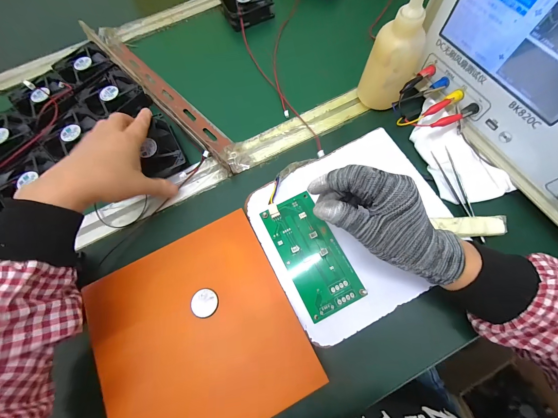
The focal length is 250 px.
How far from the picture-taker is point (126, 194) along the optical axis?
26.7 centimetres

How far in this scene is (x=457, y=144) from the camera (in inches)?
12.35

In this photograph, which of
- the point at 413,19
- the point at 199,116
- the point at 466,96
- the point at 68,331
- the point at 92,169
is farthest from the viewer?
the point at 199,116

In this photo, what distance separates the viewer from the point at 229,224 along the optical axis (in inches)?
11.81

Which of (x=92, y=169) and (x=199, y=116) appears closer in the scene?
(x=92, y=169)

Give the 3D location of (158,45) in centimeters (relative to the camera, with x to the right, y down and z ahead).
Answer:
(-21.5, -29.3, 44.6)

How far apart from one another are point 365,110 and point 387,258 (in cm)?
23.7

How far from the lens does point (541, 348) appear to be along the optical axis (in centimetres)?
21.0

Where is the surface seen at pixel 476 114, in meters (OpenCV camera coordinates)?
(0.241, -0.116, 0.305)

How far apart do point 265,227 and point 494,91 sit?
0.297 metres

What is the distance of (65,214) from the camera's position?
0.741ft

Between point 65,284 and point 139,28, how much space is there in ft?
1.553

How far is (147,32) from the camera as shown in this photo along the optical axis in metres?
0.455

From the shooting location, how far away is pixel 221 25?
1.523 ft

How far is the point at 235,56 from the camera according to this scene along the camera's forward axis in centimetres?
48.2

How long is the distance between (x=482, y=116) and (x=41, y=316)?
48.2cm

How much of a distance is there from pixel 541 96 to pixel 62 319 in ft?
1.560

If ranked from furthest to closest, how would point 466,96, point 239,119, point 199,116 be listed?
point 239,119
point 199,116
point 466,96

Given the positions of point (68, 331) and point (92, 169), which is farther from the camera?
point (92, 169)

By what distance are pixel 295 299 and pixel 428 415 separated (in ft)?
0.468

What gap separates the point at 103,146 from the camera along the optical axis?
251 millimetres

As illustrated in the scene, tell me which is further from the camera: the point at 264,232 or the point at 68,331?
the point at 264,232

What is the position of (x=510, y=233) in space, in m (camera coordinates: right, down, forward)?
(0.276, 0.030, 0.297)
